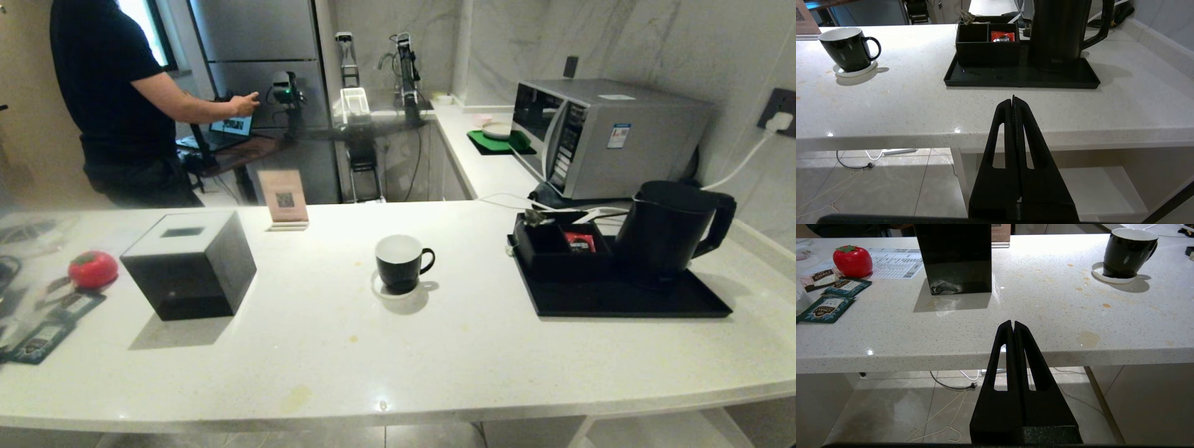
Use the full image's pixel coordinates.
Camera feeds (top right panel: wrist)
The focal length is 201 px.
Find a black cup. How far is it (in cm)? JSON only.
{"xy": [847, 48], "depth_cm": 45.6}
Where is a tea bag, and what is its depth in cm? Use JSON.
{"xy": [966, 15], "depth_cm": 53.2}
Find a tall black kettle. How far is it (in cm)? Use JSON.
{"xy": [1060, 30], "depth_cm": 43.9}
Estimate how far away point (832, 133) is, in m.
0.352
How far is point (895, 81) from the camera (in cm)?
47.5
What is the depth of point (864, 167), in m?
1.286
